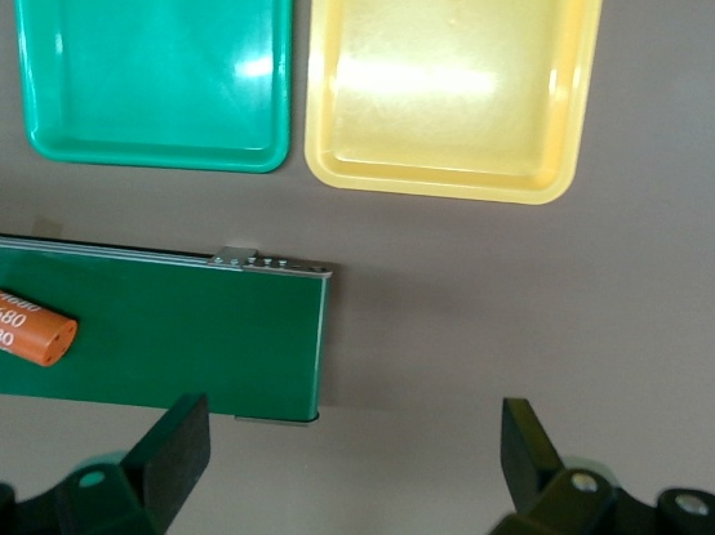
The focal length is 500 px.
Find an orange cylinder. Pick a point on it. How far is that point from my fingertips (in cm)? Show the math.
Where the fingertips would meet: at (360, 409), depth ≈ 16.4 cm
Orange cylinder: at (12, 325), depth ≈ 44.1 cm
Ahead = object depth - fingertip depth = 44.1 - 16.4 = 27.7 cm
Right of the fingertips ≈ -32.9 cm
Down from the fingertips ≈ 2.8 cm
Straight-line distance = √(ahead² + right² + down²) = √(27.7² + (-32.9)² + 2.8²) = 43.1 cm
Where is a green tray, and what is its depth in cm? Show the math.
Pixel: (155, 18)
Edges: (20, 44), (291, 44)
Size in pixels = 291 - 20 = 271 px
Actual size ≈ 25.1 cm
Distance from the camera = focal length · actual size / size in pixels = 500 · 25.1 / 271 = 46.3 cm
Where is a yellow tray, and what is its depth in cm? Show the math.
Pixel: (454, 38)
Edges: (310, 47), (591, 61)
Size in pixels = √((591 - 310)² + (61 - 47)²) = 281 px
Actual size ≈ 26.6 cm
Distance from the camera = focal length · actual size / size in pixels = 500 · 26.6 / 281 = 47.3 cm
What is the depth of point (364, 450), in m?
0.578
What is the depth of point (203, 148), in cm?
50.2
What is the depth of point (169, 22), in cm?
48.0
